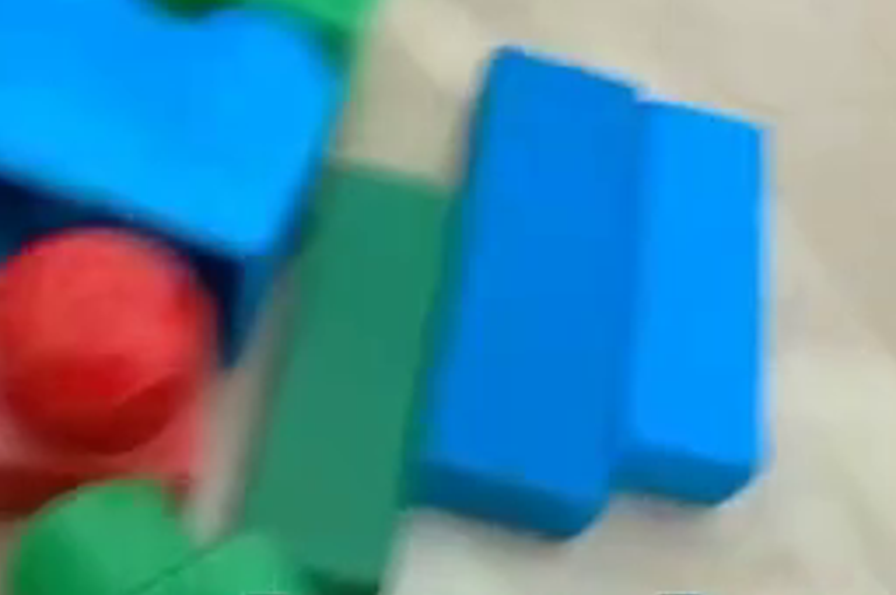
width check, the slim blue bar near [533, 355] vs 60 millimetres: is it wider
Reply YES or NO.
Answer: NO
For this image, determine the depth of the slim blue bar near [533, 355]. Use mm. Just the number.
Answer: 181
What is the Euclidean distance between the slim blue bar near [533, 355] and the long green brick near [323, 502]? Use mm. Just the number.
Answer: 44
